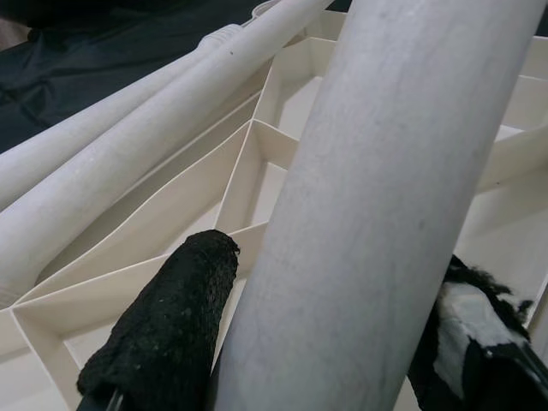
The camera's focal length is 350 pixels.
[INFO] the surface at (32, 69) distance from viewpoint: 408 mm.
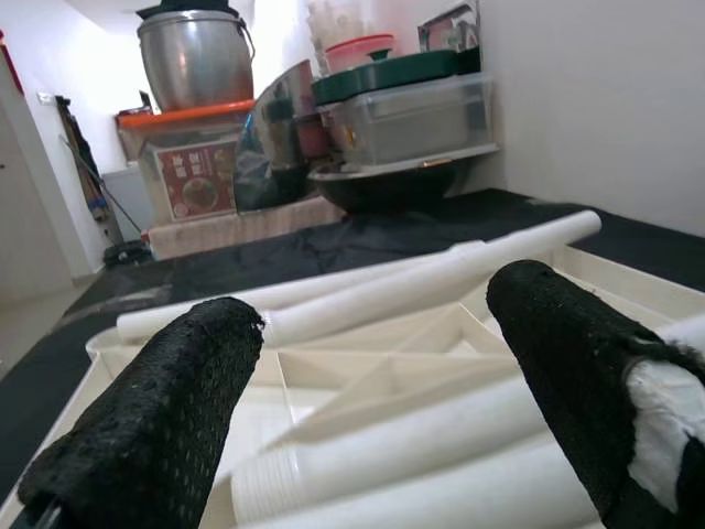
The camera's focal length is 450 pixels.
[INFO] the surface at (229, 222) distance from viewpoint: 1182 mm.
